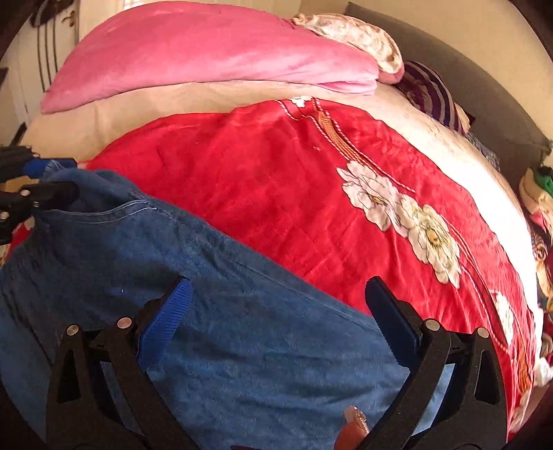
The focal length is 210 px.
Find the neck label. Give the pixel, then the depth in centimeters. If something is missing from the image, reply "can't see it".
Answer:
can't see it
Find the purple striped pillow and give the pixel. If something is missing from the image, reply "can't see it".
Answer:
x=435, y=93
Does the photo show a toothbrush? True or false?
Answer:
false
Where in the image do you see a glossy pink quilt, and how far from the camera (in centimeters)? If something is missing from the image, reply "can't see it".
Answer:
x=207, y=59, 34.6cm
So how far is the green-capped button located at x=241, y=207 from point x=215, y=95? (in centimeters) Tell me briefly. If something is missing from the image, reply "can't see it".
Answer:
can't see it
